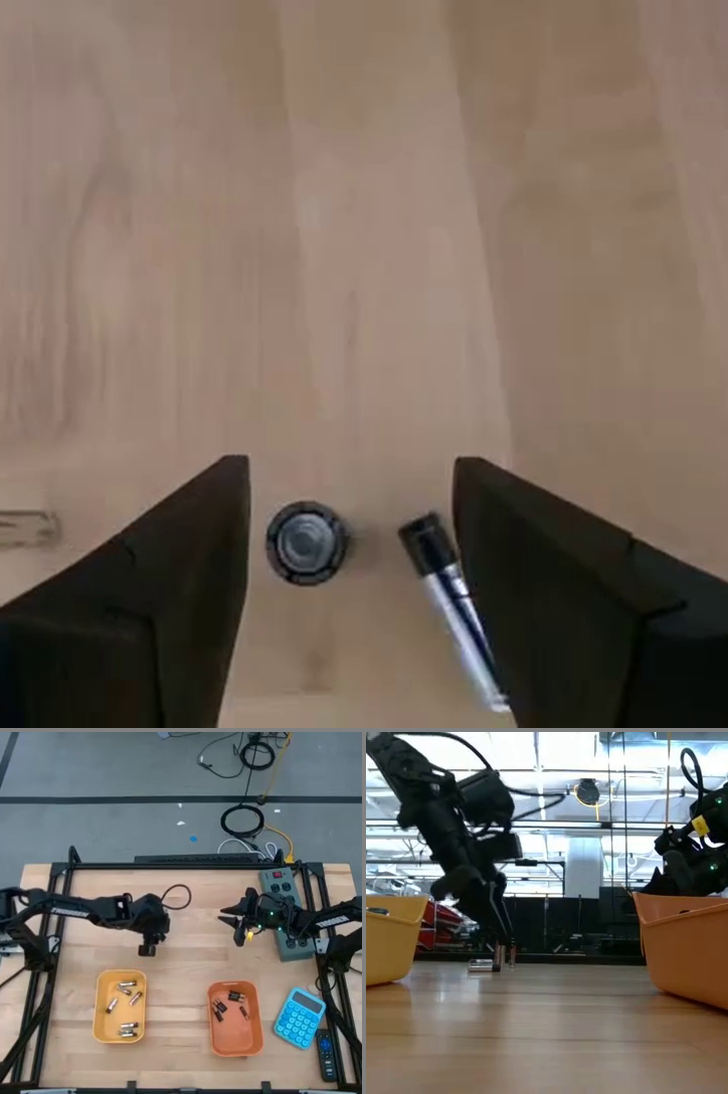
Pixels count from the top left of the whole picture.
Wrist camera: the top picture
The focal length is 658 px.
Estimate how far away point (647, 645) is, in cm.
5.8
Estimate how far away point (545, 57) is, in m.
0.173
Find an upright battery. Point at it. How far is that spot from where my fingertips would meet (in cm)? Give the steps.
Where the fingertips would meet: pixel (365, 485), depth ≈ 11.0 cm
Upright battery: pixel (308, 545), depth ≈ 10.9 cm
Forward = object depth - fingertip depth = 10.9 - 11.0 = -0.1 cm
Right of the fingertips ≈ -1.0 cm
Down from the fingertips ≈ 1.0 cm
Total distance = √(forward² + right² + down²) = √((-0.1)² + (-1.0)² + 1.0²) = 1.4 cm
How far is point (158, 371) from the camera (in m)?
0.174
